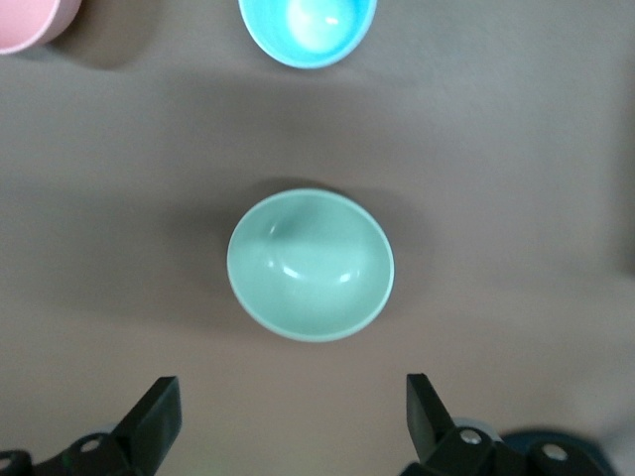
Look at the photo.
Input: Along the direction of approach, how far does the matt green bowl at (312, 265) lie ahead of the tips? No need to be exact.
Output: 0.19 meters
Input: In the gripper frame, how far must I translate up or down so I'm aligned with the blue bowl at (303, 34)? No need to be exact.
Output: up by 0.20 meters
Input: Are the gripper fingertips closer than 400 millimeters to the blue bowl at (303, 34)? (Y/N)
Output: Y
